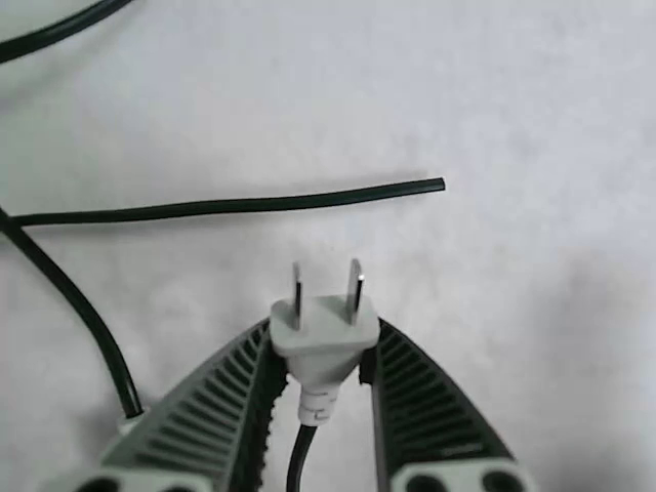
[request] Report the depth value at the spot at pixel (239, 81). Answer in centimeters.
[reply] 16.7 cm.
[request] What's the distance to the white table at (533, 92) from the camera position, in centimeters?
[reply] 17.7 cm.
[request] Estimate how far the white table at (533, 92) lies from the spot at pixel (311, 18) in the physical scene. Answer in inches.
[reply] 3.5 in.
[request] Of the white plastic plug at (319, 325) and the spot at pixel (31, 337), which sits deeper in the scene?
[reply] The spot at pixel (31, 337).
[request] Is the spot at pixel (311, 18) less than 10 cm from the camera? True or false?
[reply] False.
